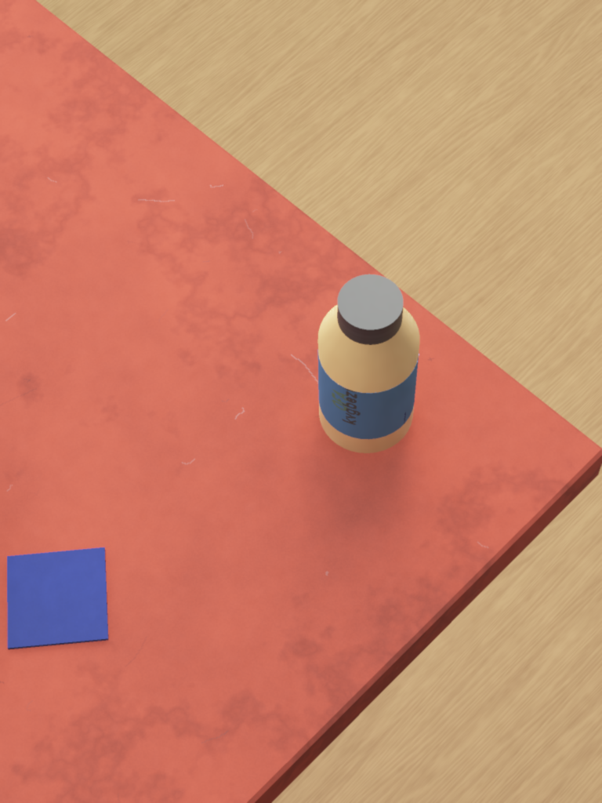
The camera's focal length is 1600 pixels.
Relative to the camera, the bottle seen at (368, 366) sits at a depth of 73.8 centimeters.
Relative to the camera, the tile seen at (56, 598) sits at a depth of 76.6 centimeters.
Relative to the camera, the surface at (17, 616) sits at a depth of 76.2 centimeters.
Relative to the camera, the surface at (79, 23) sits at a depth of 200.0 centimeters.
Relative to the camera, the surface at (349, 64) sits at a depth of 196.0 centimeters.
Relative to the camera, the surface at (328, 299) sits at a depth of 85.0 centimeters.
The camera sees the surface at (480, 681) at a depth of 157.0 centimeters.
